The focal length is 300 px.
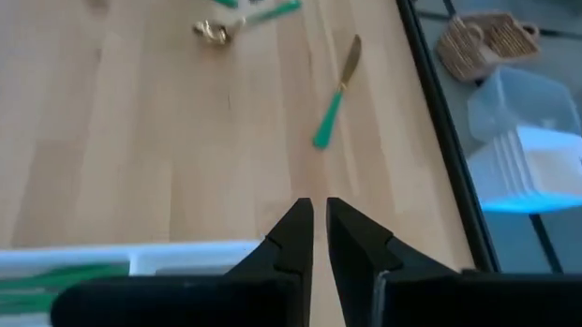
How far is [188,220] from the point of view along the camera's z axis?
0.34m

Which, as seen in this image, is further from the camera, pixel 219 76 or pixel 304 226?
pixel 219 76

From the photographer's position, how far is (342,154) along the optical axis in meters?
0.42

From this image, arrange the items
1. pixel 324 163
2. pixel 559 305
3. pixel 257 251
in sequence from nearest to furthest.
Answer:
pixel 559 305, pixel 257 251, pixel 324 163

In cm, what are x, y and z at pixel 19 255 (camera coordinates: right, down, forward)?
(-22.8, 7.7, 25.4)

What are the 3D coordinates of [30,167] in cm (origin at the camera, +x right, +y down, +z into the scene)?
(-27.3, 0.4, 31.7)

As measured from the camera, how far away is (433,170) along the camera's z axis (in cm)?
44.4

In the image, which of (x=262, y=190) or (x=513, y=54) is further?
(x=513, y=54)

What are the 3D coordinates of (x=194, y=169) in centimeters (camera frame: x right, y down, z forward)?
(-11.3, 0.7, 36.0)

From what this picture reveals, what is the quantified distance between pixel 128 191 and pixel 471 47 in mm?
1896

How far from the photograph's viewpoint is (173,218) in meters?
0.33

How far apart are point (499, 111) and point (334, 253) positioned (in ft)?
5.87

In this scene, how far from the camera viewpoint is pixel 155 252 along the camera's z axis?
0.28 m

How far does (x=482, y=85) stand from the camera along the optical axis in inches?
72.50

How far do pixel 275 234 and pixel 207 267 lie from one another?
26.9cm

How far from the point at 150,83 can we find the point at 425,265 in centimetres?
40.4

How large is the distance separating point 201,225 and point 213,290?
321mm

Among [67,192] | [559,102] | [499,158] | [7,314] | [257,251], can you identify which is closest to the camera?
[257,251]

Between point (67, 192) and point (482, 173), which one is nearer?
point (67, 192)

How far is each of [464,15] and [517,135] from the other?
2.642 ft

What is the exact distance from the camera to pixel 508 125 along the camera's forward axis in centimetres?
147.8

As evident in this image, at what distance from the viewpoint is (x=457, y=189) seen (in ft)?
1.43

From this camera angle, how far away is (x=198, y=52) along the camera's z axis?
0.42 metres
